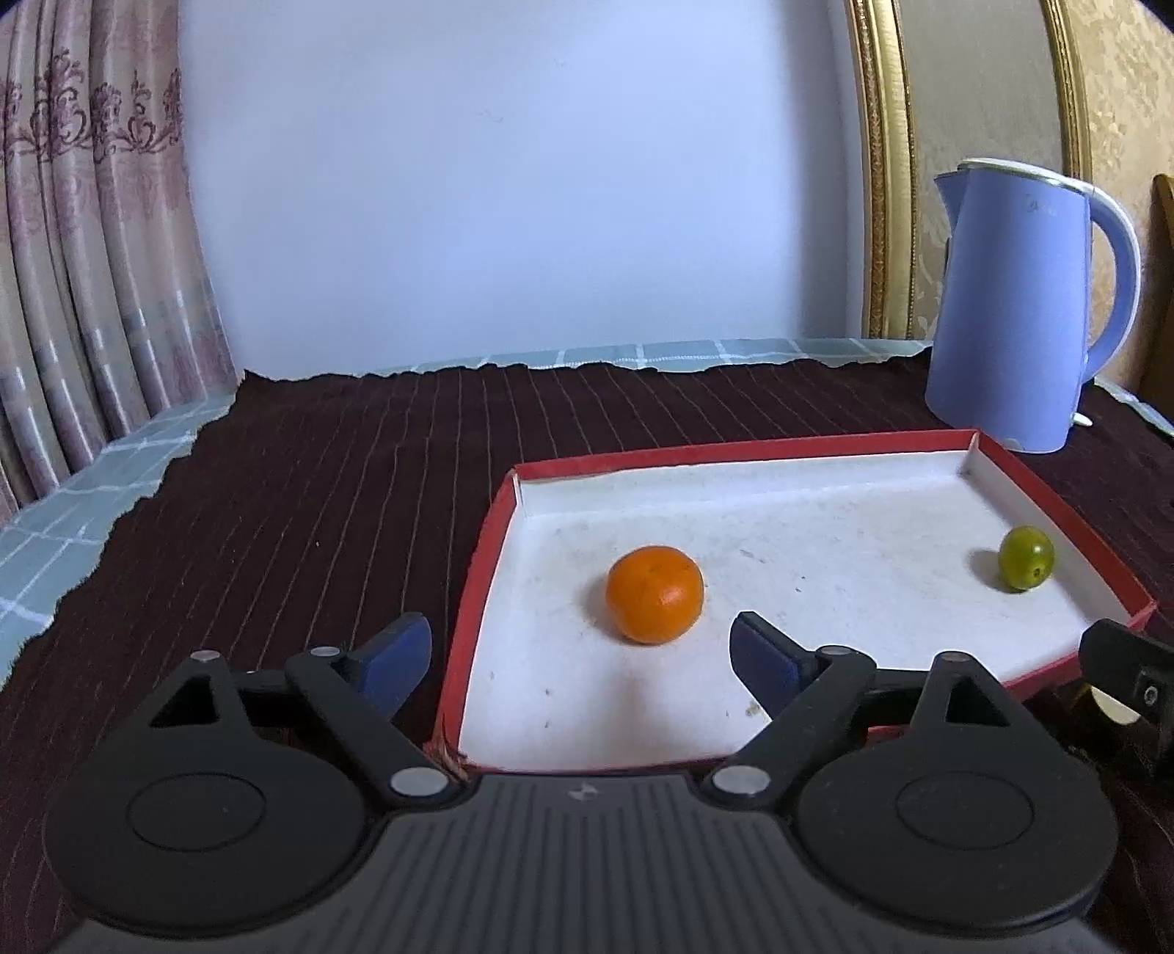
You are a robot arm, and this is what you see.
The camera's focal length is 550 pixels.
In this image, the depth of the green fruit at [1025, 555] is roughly 8.2 inches.
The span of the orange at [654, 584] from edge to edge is 1.6 inches.
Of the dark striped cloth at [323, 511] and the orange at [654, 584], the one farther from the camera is the dark striped cloth.
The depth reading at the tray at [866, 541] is 10.6 inches.
